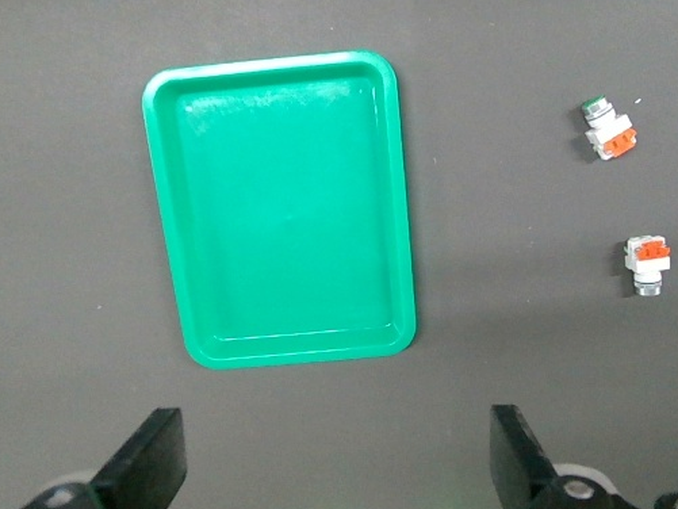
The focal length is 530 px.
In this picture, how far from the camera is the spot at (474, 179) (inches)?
Approx. 22.5 inches.

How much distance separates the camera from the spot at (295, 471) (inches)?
Approx. 26.6 inches.

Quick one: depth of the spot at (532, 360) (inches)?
Approx. 24.3 inches.

